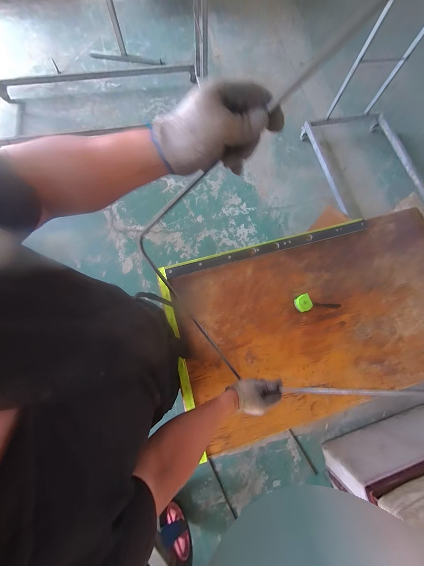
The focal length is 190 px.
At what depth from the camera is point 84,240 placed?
1.616 m

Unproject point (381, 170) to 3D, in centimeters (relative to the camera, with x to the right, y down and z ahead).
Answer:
(164.7, -108.7, 187.7)

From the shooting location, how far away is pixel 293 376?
2.181 ft

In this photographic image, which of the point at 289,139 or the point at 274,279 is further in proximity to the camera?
the point at 289,139

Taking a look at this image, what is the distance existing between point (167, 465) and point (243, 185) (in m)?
1.935

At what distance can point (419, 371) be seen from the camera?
2.247 feet

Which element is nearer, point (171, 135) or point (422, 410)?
point (171, 135)

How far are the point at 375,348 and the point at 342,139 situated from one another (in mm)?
2244

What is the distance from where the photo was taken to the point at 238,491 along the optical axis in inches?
48.44

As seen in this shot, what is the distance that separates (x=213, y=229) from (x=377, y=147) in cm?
187.7

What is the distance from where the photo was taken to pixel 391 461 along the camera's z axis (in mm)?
1016

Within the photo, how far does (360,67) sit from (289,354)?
97.03 inches

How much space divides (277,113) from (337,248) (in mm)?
713

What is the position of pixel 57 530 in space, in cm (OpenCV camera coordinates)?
(-11.8, 19.0, 14.8)

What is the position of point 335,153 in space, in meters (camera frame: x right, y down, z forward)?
(1.230, -1.288, 1.935)

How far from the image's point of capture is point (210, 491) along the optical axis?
122.0 cm

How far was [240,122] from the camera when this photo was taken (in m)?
0.236

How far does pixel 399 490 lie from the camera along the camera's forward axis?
0.867m

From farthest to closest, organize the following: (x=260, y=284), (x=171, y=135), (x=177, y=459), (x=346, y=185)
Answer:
(x=346, y=185) > (x=260, y=284) > (x=177, y=459) > (x=171, y=135)

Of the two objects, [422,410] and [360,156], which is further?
[360,156]

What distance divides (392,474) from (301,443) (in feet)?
1.529

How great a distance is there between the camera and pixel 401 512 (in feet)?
2.596

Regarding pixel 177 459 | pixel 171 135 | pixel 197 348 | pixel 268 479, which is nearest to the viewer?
pixel 171 135
